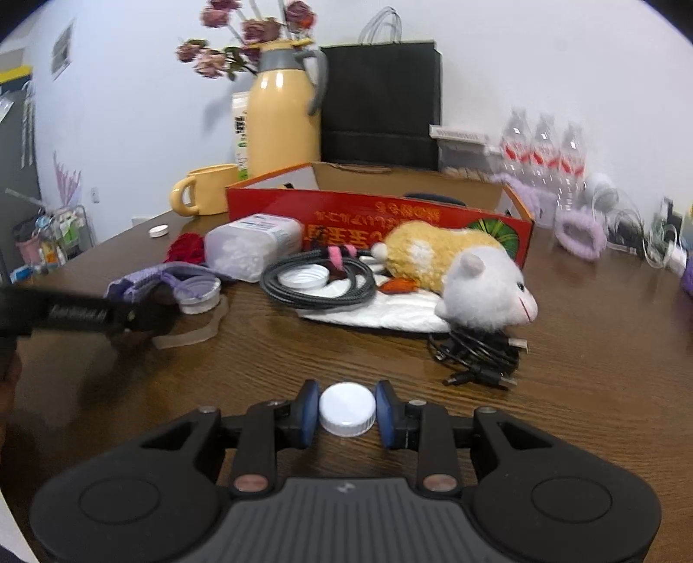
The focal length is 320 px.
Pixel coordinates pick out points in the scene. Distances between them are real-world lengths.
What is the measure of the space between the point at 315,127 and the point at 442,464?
1.914 ft

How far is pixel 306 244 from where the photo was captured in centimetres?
33.5

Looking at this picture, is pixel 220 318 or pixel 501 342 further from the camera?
pixel 220 318

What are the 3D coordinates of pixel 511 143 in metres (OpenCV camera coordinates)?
(0.331, -0.340, 0.520)

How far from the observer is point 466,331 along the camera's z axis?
19.0 centimetres

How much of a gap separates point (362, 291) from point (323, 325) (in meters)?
0.04

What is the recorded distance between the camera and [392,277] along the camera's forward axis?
0.856 feet

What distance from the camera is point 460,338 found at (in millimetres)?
189

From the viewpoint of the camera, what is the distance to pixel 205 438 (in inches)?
2.81

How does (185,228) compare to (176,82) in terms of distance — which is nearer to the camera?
(185,228)

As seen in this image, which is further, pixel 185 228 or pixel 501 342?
pixel 185 228

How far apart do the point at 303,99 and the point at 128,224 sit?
3.873 ft

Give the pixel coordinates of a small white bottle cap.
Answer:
(347, 409)

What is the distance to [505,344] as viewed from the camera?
0.19m

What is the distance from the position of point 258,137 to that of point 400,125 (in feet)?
0.88

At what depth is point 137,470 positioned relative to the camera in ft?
0.17

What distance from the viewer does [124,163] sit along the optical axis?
40.00 inches

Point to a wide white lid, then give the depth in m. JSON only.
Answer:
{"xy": [199, 295], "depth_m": 0.239}

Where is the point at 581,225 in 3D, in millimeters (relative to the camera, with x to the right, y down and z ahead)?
(342, -128, 367)
